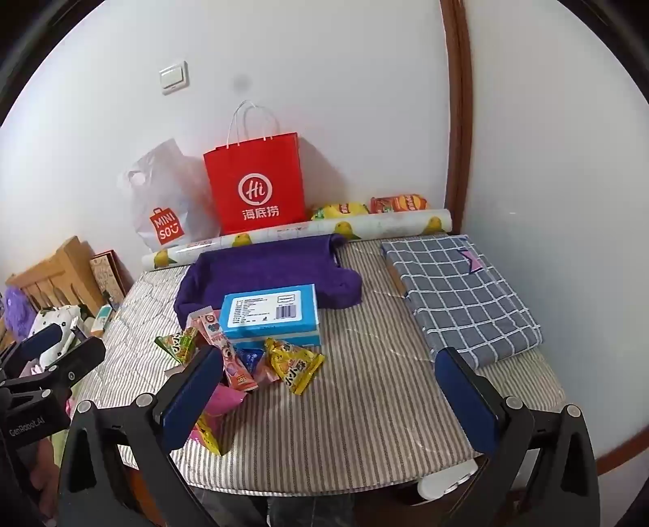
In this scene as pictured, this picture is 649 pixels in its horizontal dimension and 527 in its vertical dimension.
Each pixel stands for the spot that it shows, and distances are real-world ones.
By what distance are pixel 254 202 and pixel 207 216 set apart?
0.14 metres

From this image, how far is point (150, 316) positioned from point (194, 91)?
598 millimetres

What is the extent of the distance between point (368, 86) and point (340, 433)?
2.493ft

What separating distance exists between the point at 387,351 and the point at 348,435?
0.14 metres

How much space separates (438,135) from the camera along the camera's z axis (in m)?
0.62

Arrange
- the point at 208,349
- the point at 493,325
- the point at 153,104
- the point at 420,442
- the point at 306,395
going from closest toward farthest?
the point at 208,349 → the point at 420,442 → the point at 306,395 → the point at 493,325 → the point at 153,104

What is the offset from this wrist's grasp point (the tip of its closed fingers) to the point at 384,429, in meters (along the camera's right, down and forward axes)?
(0.067, 0.157, 0.138)

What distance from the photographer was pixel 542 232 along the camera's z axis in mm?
393

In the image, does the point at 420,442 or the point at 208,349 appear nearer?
the point at 208,349

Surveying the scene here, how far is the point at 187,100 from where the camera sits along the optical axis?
1.570 ft

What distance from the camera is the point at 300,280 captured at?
51.2 centimetres

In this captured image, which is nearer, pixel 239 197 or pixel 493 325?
pixel 493 325

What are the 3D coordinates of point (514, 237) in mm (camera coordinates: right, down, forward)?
(461, -97, 495)

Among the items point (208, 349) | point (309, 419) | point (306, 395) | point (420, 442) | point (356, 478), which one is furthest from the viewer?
point (306, 395)

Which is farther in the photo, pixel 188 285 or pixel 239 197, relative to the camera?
pixel 239 197

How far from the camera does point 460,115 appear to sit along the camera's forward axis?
0.55 m

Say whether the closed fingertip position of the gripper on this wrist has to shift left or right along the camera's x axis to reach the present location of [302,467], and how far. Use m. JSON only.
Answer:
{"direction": "left", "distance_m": 0.034}

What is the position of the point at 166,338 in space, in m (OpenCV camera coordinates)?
(-0.249, 0.095, 0.314)

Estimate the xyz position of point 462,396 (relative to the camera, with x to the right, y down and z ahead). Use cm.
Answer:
(5.3, 4.8, 8.1)

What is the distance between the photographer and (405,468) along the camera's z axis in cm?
22.1

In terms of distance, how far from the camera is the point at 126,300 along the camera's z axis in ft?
1.65

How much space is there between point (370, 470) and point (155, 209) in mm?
710

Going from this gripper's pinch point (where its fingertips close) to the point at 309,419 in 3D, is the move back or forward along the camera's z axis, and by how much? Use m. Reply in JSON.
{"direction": "forward", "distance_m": 0.156}

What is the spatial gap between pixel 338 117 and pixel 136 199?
58.3 cm

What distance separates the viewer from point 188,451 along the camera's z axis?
0.23 metres

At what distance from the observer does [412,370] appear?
13.05 inches

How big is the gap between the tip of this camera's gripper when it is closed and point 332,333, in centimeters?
28.1
